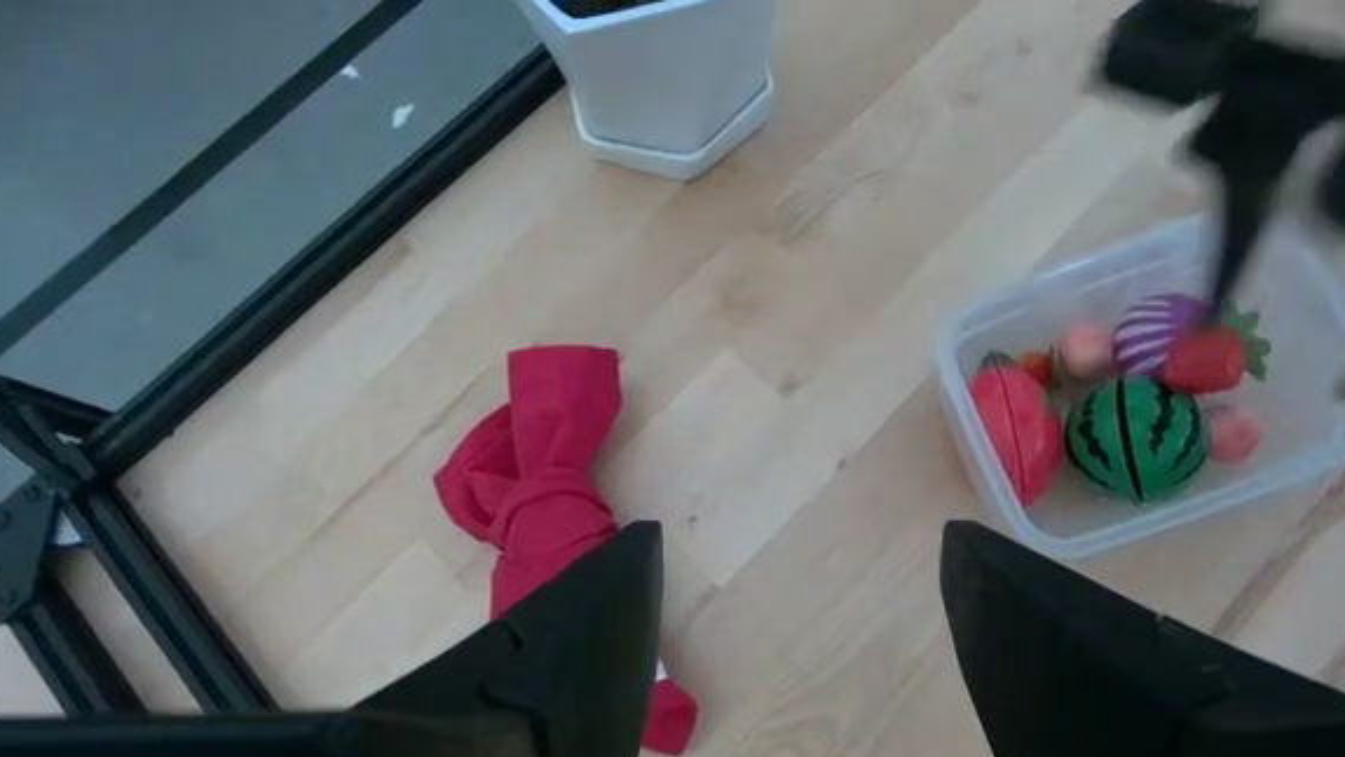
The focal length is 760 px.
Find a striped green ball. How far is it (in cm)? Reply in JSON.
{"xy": [1137, 430], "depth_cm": 34.0}
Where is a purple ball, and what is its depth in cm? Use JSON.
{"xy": [1163, 315], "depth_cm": 37.6}
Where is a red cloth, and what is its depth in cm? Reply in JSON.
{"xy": [516, 490], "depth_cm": 36.4}
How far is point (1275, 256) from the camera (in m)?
0.339
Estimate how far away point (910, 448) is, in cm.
40.8
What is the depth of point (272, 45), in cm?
166.0
